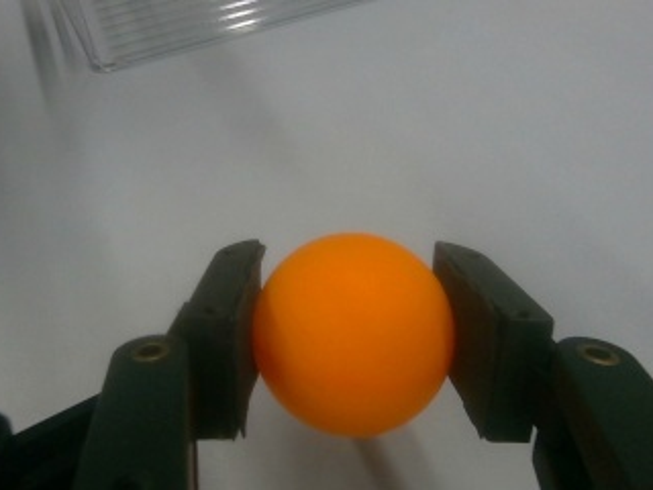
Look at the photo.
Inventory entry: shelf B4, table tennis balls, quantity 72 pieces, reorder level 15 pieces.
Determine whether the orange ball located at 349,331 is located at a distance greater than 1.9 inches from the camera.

yes

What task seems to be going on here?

A gripper is picking up or moving a ball.

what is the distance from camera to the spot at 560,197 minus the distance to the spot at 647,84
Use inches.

-1.6

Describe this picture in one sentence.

A dark two-fingered gripper holds a plain orange ball above a pale surface, with part of a clear ridged container at the top left.

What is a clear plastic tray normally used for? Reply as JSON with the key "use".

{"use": "holding or organising small items"}

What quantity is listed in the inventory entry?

72 pieces

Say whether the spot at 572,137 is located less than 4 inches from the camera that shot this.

no

